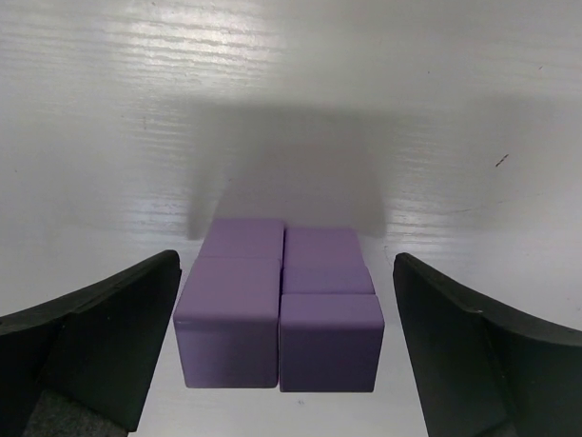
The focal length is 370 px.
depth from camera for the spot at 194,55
12.8 centimetres
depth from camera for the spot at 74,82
13.2 centimetres
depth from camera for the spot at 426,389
11.1 centimetres
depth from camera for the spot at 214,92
13.3 centimetres
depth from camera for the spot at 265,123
13.8 centimetres
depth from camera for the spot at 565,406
5.6 centimetres
